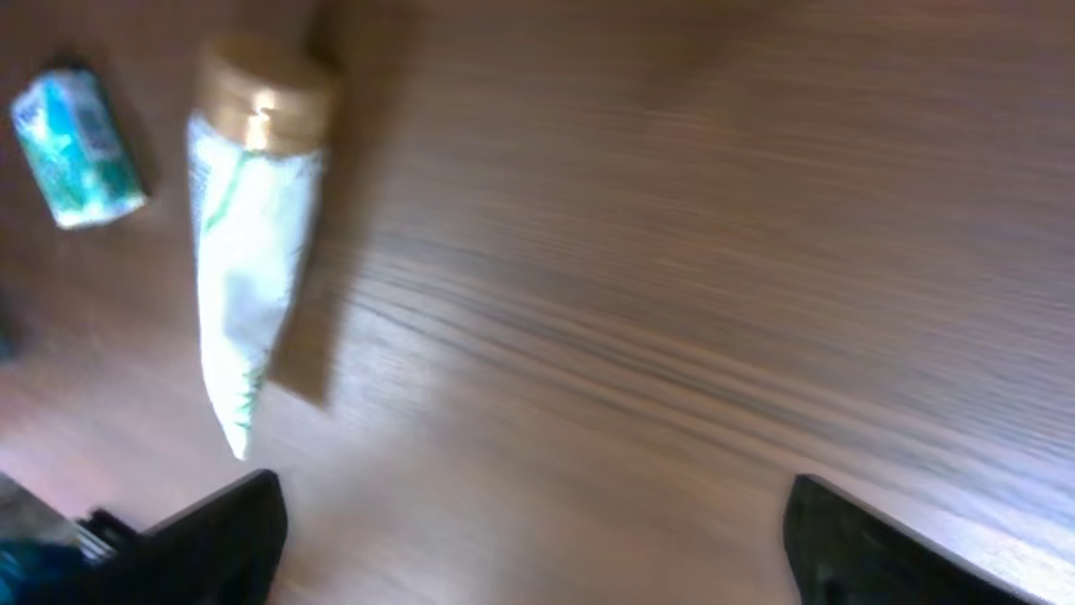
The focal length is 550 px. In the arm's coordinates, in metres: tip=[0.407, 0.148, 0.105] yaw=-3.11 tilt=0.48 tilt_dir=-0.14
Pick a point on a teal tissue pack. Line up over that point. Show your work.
Teal tissue pack: pixel (64, 128)
Going straight down, the gripper lands at: (687, 298)
Error right in the image ≈ -0.348 m
Error up in the image ≈ 0.052 m
Image right, in the arm's axes = (cos(yaw), sin(yaw)) = (cos(-3.11), sin(-3.11)) = (-1.000, -0.032)
Image up, in the arm's axes = (-sin(yaw), cos(yaw)) = (0.032, -1.000)
Move = error right * image right + error up * image up = -0.348 * (-1.000, -0.032) + 0.052 * (0.032, -1.000) = (0.350, -0.041) m
Target = tip + move = (0.407, 0.148) + (0.350, -0.041) = (0.757, 0.107) m
Distance to move = sqrt(0.350^2 + (-0.041)^2) = 0.352 m
Lined up already (within 0.02 m)? 0.352 >= 0.02, so no
